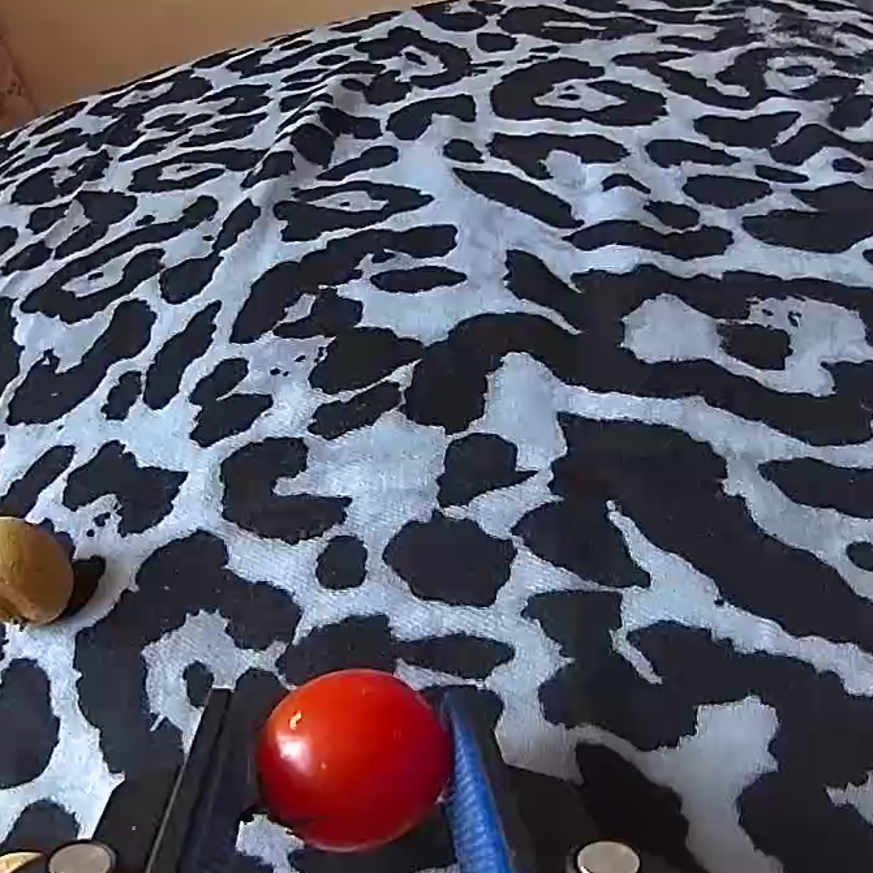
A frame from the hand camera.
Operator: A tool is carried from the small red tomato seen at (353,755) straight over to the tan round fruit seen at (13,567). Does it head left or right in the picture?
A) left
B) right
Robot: A)
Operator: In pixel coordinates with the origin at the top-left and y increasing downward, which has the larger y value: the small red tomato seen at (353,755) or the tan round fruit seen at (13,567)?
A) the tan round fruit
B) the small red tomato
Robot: B)
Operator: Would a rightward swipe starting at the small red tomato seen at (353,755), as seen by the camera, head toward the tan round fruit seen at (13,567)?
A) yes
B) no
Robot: B)
